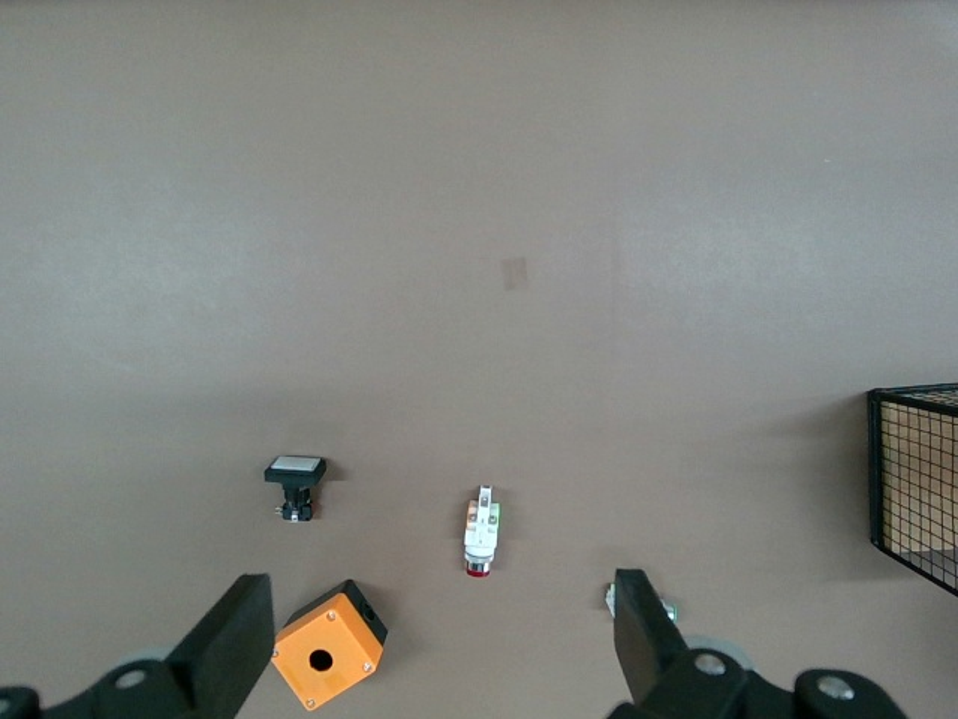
The orange box at pixel (327, 650) sits 16.8 inches from the gripper's fingertips.
